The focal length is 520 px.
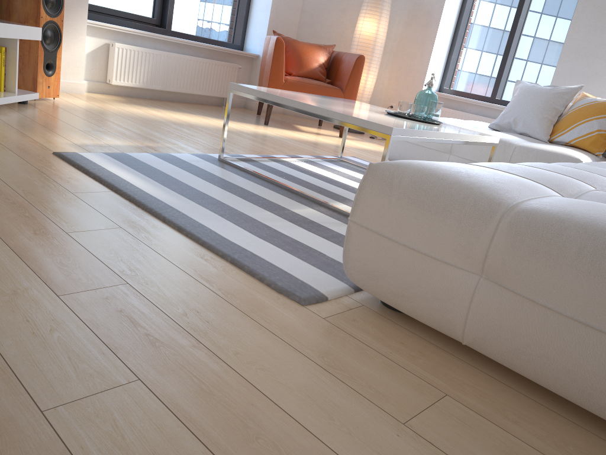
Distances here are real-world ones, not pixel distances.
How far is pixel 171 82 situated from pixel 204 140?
182cm

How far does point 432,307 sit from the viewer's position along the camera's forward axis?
1341mm

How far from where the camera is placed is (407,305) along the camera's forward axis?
1400 mm

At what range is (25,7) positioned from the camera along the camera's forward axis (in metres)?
3.48

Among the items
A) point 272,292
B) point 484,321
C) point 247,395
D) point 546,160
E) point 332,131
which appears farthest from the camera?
point 332,131

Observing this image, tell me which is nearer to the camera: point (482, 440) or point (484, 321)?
point (482, 440)

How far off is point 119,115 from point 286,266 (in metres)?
2.66

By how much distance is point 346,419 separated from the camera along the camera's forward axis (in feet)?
3.32

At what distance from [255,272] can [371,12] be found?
4584mm

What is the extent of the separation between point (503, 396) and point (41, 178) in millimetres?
1812

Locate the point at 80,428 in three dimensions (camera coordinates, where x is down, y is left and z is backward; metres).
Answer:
(0.33, 0.36, -0.85)

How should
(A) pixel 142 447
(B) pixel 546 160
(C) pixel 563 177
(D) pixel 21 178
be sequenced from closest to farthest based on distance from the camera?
(A) pixel 142 447
(C) pixel 563 177
(D) pixel 21 178
(B) pixel 546 160

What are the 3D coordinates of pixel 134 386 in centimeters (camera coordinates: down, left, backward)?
(30, 32, -98)

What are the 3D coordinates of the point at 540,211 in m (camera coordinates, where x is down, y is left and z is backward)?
(-0.04, -0.54, -1.20)

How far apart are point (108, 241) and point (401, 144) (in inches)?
105

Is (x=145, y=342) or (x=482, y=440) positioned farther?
(x=145, y=342)

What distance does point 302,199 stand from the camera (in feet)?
8.19

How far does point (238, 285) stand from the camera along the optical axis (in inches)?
58.6

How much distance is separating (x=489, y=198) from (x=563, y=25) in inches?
189

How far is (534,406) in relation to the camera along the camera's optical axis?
119 cm

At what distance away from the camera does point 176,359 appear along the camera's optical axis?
1.09 meters

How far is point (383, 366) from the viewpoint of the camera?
4.02 ft

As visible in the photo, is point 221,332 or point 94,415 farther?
point 221,332
